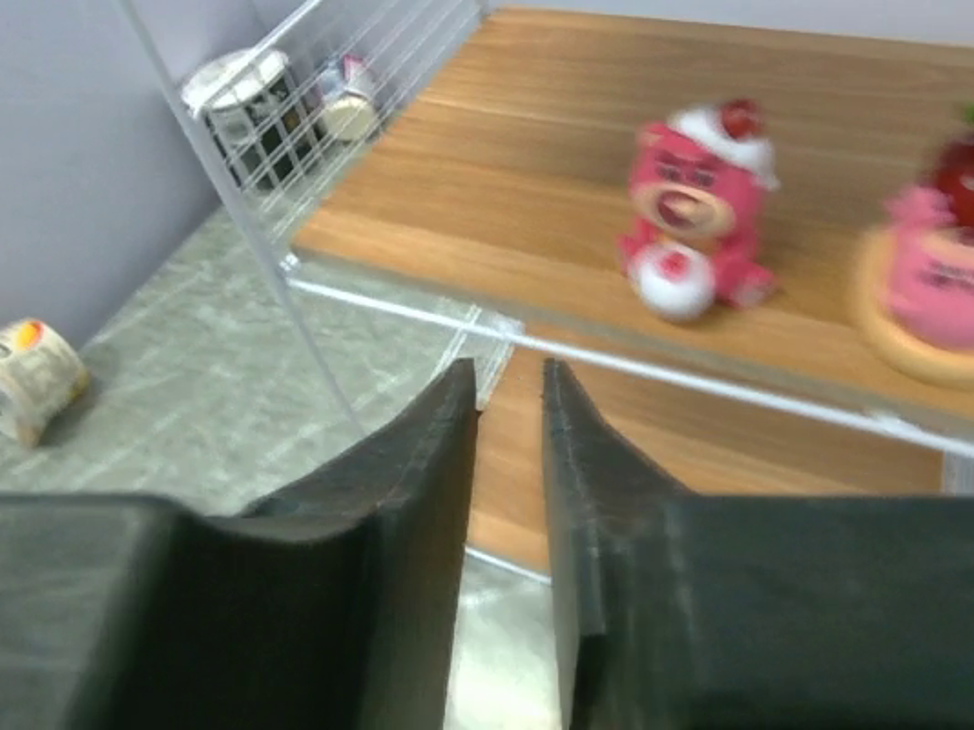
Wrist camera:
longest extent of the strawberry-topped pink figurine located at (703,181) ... 61 mm.
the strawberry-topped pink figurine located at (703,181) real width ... 35 mm.
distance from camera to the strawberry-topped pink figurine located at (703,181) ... 197 mm.
